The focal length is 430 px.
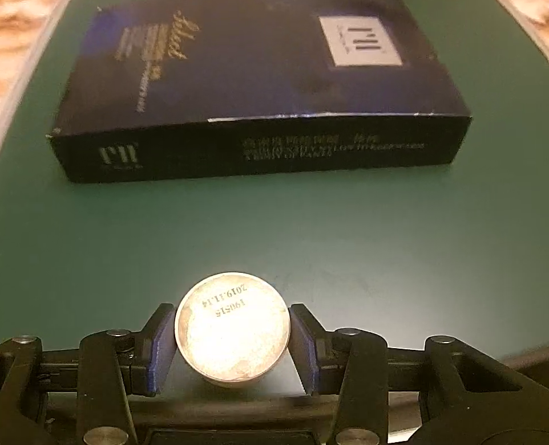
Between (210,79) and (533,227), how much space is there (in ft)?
0.81

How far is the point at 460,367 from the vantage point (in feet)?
0.29

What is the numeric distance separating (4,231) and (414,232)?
27.5 cm

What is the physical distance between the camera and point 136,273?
24.2 cm

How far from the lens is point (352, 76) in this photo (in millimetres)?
268

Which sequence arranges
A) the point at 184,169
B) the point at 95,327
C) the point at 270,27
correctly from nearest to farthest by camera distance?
the point at 95,327, the point at 184,169, the point at 270,27

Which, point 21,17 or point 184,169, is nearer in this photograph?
point 184,169

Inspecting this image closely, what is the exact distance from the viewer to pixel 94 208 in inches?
10.47

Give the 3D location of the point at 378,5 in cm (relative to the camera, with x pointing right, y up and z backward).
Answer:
(9.3, 18.3, -32.4)

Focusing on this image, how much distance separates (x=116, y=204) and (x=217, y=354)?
0.556ft

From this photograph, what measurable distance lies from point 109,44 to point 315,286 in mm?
231

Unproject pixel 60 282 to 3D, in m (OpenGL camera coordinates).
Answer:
(-0.130, -0.037, -0.236)

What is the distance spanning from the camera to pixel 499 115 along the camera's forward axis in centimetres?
32.7

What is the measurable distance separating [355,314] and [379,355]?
0.474 feet

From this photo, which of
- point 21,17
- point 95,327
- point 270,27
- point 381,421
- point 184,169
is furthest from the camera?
point 21,17

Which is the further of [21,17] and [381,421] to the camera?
[21,17]

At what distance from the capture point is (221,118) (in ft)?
0.80

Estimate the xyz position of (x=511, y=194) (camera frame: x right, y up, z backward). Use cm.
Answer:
(17.6, 2.0, -28.3)

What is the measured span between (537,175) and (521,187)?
26mm

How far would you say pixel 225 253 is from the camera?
25.2 cm

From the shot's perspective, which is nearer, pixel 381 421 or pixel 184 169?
pixel 381 421

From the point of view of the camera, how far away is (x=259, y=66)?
0.888 feet

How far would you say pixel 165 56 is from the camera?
0.28 meters
